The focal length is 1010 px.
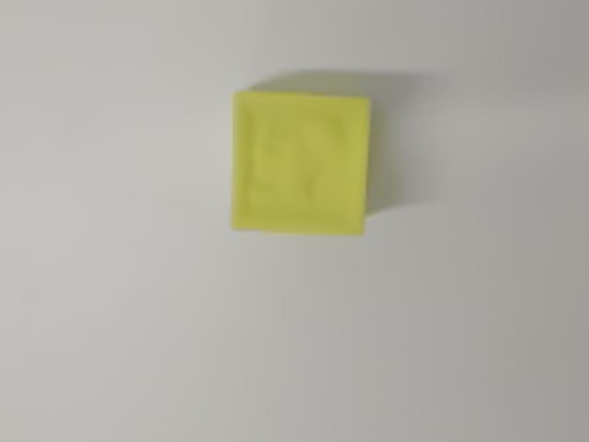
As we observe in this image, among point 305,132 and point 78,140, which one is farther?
point 78,140

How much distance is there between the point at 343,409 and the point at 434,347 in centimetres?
5.3

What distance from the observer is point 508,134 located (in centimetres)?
44.7

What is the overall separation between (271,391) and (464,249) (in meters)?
0.113

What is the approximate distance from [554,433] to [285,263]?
0.152m

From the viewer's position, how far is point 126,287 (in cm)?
46.9

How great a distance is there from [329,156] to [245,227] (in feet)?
0.144

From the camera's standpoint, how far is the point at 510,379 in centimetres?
46.7

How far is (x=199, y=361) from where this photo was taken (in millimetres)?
473

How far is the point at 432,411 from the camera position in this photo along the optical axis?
0.471m

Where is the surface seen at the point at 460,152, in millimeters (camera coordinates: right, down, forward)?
(74, -30, 449)

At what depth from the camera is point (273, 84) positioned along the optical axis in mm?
448

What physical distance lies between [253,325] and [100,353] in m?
0.074

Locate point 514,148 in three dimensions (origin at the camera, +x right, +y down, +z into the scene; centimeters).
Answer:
(9.8, -3.2, 44.8)

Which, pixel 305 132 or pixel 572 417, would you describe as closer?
pixel 305 132

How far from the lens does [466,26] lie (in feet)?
1.446

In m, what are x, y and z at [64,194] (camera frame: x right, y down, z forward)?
(-0.103, -0.012, 0.463)

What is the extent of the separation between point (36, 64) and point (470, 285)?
0.216m

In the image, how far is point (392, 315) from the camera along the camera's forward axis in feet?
1.522

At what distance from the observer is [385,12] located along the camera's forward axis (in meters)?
0.442
